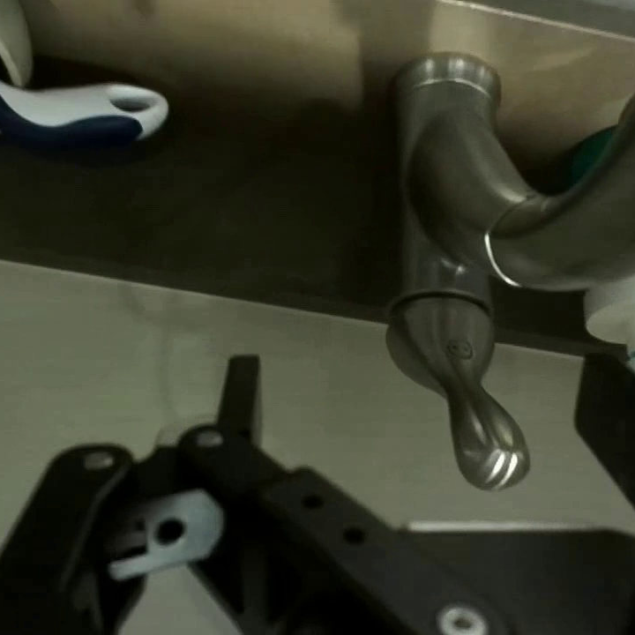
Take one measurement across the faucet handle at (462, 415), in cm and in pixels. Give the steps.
Real size ≈ 8.7 cm
Opposite edges: (429, 296), (483, 488)
Size in pixels = sqrt((483 - 429)^2 + (488 - 296)^2) = 199 px
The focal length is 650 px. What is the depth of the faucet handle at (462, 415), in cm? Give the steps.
Distance from the camera = focal length * real size / size in pixels = 650 * 8.7 / 199 = 28.4 cm
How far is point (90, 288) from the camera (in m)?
0.392
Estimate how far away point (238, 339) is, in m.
0.397
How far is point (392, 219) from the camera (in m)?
0.335
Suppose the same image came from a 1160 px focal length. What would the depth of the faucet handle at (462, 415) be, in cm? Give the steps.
Distance from the camera = focal length * real size / size in pixels = 1160 * 8.7 / 199 = 50.7 cm
